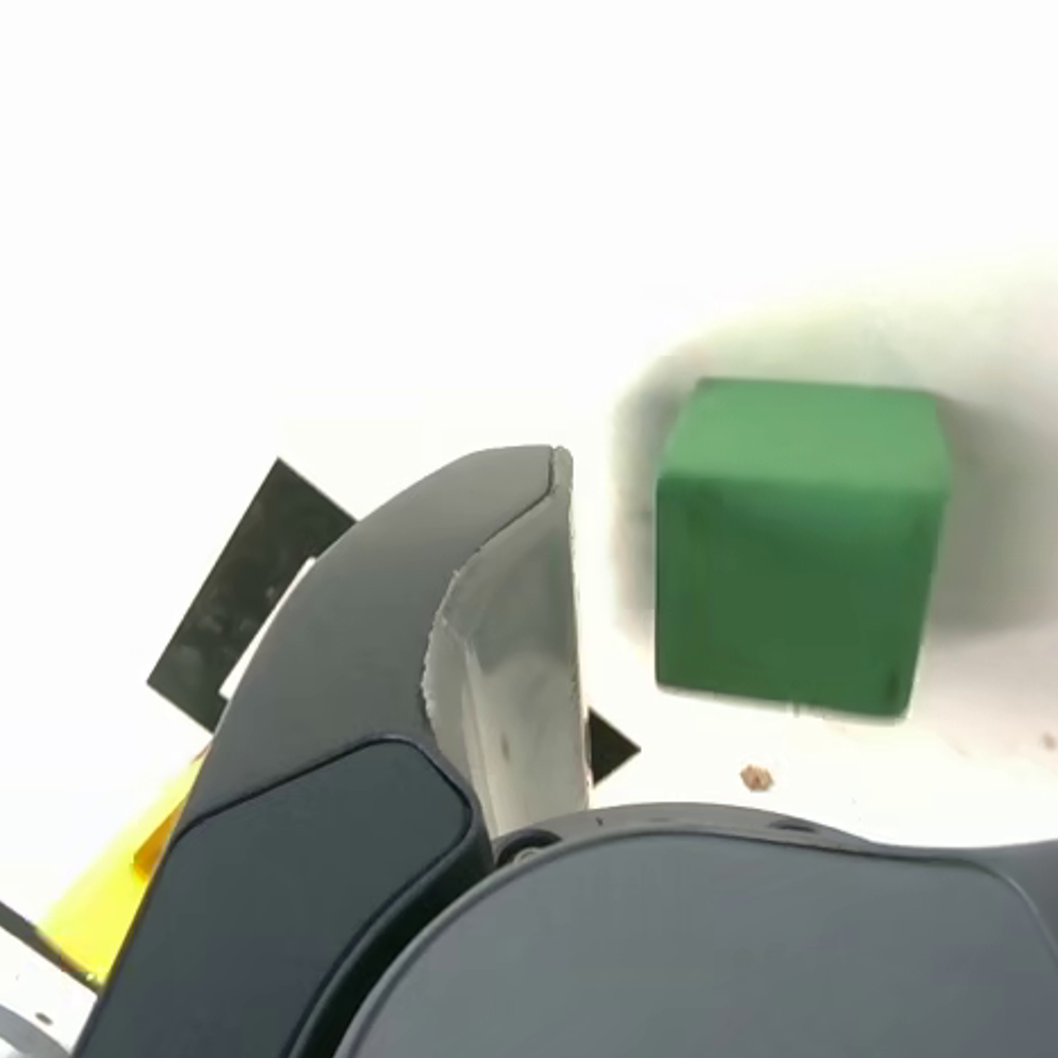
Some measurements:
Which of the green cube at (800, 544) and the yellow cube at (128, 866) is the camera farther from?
the yellow cube

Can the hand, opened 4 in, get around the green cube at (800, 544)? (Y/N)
Y

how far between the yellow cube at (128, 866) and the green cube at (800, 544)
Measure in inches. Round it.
5 in

